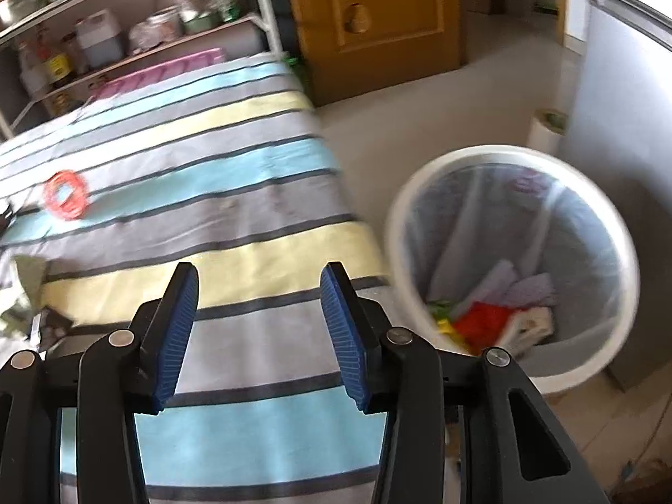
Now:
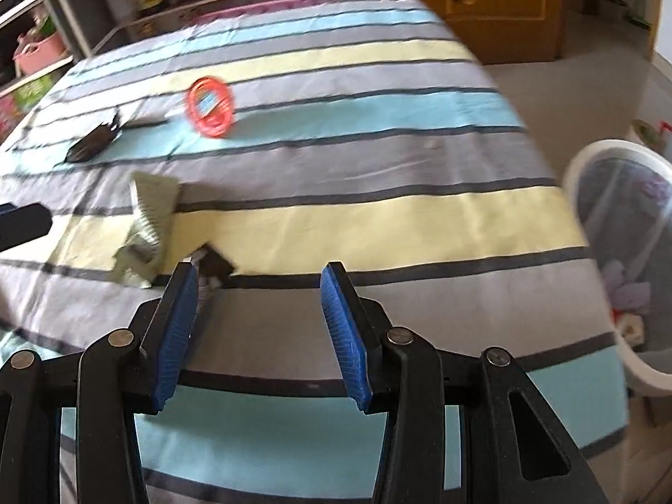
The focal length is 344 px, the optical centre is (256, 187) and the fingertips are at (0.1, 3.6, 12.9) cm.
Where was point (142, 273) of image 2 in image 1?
[21, 329]
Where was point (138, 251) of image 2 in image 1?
[15, 314]
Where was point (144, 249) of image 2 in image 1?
[19, 312]
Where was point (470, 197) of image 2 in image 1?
[252, 247]
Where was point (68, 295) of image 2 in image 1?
out of view
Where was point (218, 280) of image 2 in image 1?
[63, 331]
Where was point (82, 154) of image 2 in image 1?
out of view
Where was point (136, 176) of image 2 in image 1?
[16, 257]
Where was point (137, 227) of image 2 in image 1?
[19, 296]
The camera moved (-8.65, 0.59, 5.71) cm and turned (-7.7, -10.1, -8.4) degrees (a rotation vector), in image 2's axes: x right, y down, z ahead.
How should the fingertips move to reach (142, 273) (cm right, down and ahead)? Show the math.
In image 1: (21, 329)
Lens distortion: too large to triangulate
Estimated depth ≈ 17.3 cm
Right of the camera ≈ -6.1 cm
Down from the camera ≈ 4.6 cm
Offset = (right, down, depth) - fingertips = (-6.1, 4.6, 17.3) - (0.1, 3.6, 12.9) = (-6.2, 1.0, 4.4) cm
Between the fingers? no
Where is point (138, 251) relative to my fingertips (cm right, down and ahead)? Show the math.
In image 1: (15, 314)
Lens distortion: too large to triangulate
Estimated depth ≈ 17.6 cm
Right of the camera ≈ -6.4 cm
Down from the camera ≈ 3.5 cm
Offset = (right, down, depth) - fingertips = (-6.4, 3.5, 17.6) - (0.1, 3.6, 12.9) = (-6.5, -0.1, 4.7) cm
Between the fingers? no
